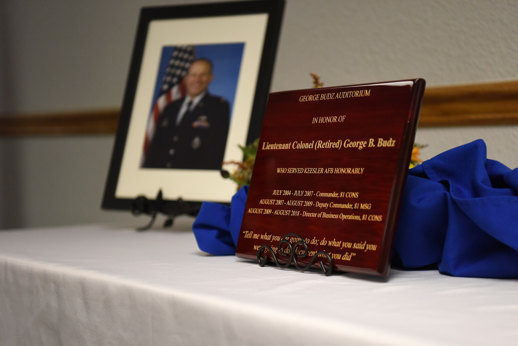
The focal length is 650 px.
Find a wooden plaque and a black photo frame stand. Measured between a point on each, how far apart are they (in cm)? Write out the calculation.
Wooden plaque: pixel (333, 172), depth: about 80.7 cm
Black photo frame stand: pixel (293, 255), depth: about 79.4 cm
Offset across the image: about 11.3 cm
Depth offset = 80.7 - 79.4 = 1.3 cm
Total distance = sqrt(offset across the image^2 + depth offset^2) = sqrt(11.3^2 + 1.3^2) = 11.4 cm
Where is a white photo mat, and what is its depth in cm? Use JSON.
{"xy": [239, 110], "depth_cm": 119.5}
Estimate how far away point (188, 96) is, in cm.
124.1
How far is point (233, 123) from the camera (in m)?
1.193
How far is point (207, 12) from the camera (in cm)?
126.7
